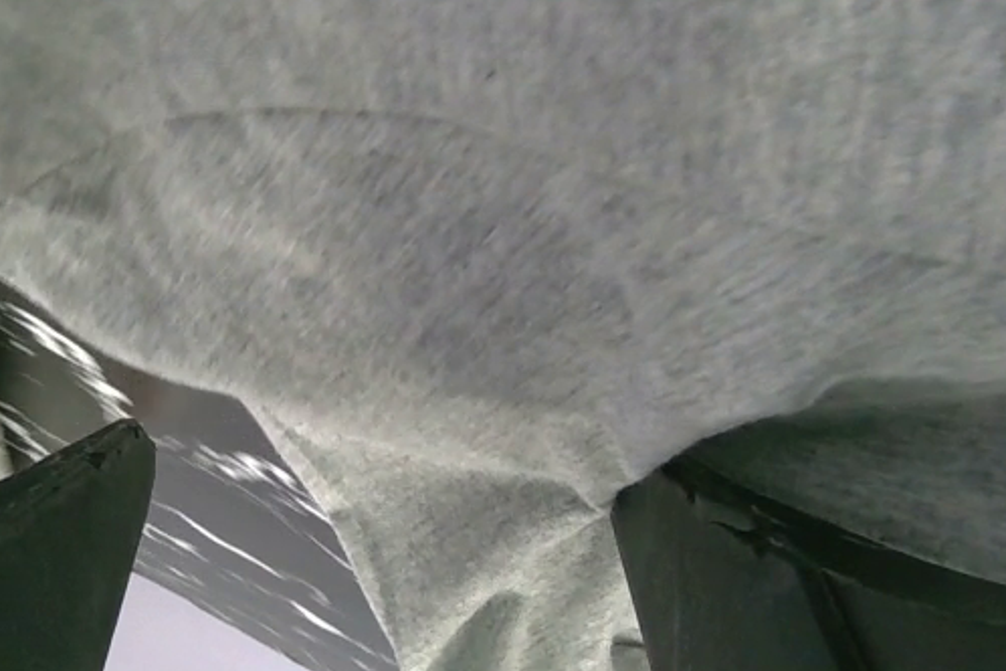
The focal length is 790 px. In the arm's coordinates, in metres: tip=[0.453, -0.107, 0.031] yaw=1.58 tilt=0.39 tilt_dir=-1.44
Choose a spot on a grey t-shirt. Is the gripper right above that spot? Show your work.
Grey t-shirt: pixel (532, 164)
Going straight down, the gripper lands at: (378, 434)
Error right in the image: about 0.018 m
Error up in the image: about 0.067 m
Image right, in the arm's axes = (cos(yaw), sin(yaw)) = (cos(1.58), sin(1.58)) = (-0.009, 1.000)
Image up, in the arm's axes = (-sin(yaw), cos(yaw)) = (-1.000, -0.009)
Move = error right * image right + error up * image up = 0.018 * (-0.009, 1.000) + 0.067 * (-1.000, -0.009) = (-0.067, 0.017) m
Goal = tip + move = (0.453, -0.107) + (-0.067, 0.017) = (0.386, -0.090) m
Distance to move = sqrt((-0.067)^2 + 0.017^2) = 0.069 m
Lined up (within 0.02 m)? 0.069 >= 0.02, so no
